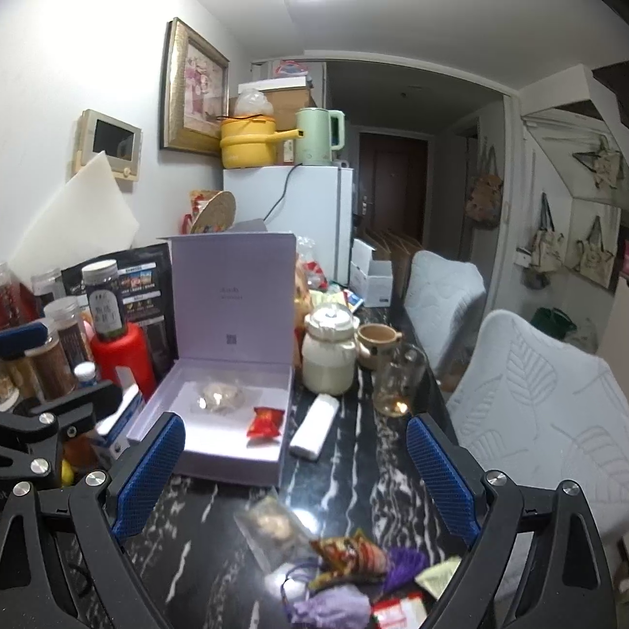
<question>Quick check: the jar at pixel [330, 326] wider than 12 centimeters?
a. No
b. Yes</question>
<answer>a. No</answer>
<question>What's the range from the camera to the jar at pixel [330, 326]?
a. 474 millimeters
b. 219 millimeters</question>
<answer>a. 474 millimeters</answer>
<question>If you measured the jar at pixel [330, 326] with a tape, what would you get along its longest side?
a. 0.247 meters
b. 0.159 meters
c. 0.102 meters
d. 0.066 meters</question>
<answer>b. 0.159 meters</answer>
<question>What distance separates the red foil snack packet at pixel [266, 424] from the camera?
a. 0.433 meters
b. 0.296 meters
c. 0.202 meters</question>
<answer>a. 0.433 meters</answer>
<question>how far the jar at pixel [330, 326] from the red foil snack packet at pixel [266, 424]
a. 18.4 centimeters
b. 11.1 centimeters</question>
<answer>a. 18.4 centimeters</answer>
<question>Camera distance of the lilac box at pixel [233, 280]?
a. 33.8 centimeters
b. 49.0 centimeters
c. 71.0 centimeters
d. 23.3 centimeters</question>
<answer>b. 49.0 centimeters</answer>
